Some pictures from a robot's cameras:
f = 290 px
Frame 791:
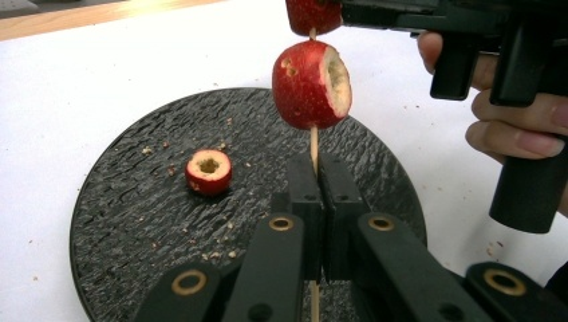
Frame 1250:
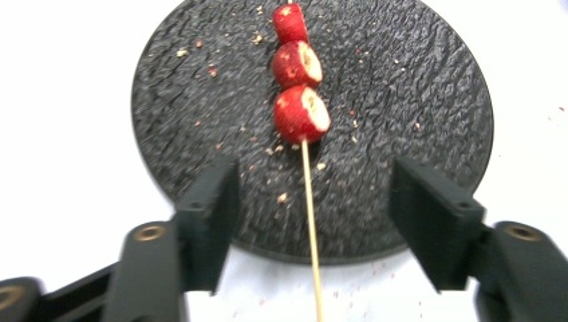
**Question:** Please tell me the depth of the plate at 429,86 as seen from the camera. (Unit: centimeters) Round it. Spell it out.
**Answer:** Eighteen centimetres

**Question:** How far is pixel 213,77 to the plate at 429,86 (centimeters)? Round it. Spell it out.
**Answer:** Fourteen centimetres

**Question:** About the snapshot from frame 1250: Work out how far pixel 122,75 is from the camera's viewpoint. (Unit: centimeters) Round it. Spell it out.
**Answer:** Nineteen centimetres

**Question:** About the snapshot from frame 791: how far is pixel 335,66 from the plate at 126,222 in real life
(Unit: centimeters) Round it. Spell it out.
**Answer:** Fourteen centimetres

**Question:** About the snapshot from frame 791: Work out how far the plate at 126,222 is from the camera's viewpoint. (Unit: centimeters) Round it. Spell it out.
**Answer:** Sixteen centimetres

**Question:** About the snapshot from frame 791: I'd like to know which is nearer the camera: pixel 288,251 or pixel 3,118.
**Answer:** Pixel 288,251

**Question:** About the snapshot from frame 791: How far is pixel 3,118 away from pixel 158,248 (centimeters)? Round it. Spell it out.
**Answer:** Eighteen centimetres

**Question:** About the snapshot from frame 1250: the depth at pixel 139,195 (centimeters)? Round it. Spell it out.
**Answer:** Sixteen centimetres

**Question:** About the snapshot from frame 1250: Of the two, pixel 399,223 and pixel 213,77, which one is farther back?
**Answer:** Pixel 213,77

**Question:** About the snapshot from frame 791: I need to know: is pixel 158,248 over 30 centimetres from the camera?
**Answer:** No

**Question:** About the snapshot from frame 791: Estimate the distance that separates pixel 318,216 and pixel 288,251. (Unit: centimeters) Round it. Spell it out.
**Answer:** Two centimetres

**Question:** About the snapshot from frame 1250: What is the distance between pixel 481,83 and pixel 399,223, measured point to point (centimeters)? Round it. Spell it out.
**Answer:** Thirteen centimetres

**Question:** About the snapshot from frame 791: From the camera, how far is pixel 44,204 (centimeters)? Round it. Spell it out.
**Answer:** Eighteen centimetres

